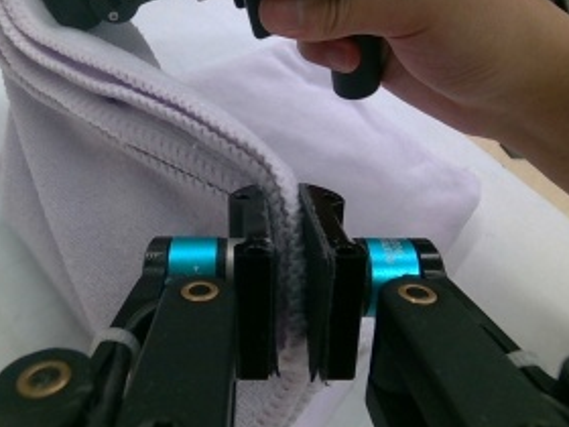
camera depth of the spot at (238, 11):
0.39 meters
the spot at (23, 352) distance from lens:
0.15 meters
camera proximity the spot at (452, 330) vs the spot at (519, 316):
the spot at (452, 330)
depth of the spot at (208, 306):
0.07 meters
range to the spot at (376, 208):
0.29 meters
